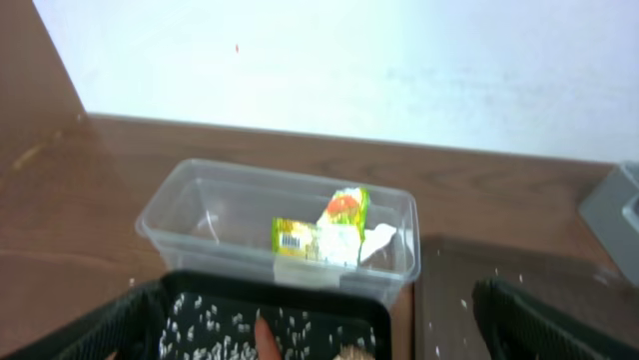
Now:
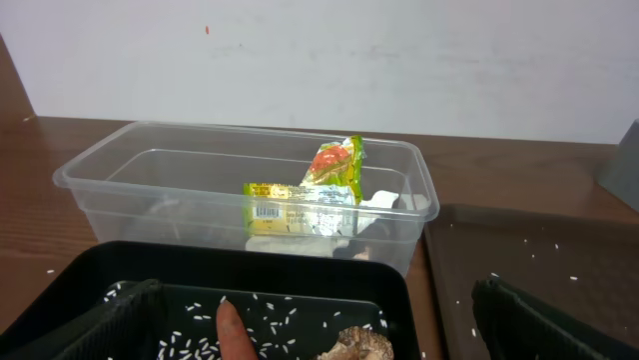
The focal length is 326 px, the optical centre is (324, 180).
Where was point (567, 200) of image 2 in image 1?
[545, 228]
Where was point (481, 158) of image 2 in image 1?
[479, 176]
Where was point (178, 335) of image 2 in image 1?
[228, 338]
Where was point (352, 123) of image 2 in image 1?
[366, 131]
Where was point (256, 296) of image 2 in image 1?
[281, 310]
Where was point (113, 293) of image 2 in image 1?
[179, 302]
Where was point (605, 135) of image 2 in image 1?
[599, 153]
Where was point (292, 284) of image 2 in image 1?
[308, 304]
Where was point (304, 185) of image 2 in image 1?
[320, 225]
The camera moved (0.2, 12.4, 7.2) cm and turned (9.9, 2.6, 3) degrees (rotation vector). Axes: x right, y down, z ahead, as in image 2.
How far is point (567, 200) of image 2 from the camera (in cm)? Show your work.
In image 1: (545, 228)
Lens distortion: small
With the camera's turn undone = (545, 228) rotated by (-9.9, -2.6, -3) degrees = (535, 274)
Parallax in y = 274 - 200 = 74 px
Pixels from centre = 274 - 180 = 94 px
Depth = (focal length * move down - pixels from centre * move ahead) / parallax = (326 * 12.4 - 94 * 7.2) / 74 = (4042.4 - 676.8) / 74 = 3365.6 / 74 = 45.5 cm
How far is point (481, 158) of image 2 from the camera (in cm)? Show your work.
In image 1: (479, 176)
Lens distortion: small
With the camera's turn undone = (479, 176) rotated by (-9.9, -2.6, -3) degrees = (464, 225)
Parallax in y = 225 - 158 = 67 px
Pixels from centre = 225 - 180 = 45 px
Depth = (focal length * move down - pixels from centre * move ahead) / parallax = (326 * 12.4 - 45 * 7.2) / 67 = (4042.4 - 324) / 67 = 3718.4 / 67 = 55.5 cm
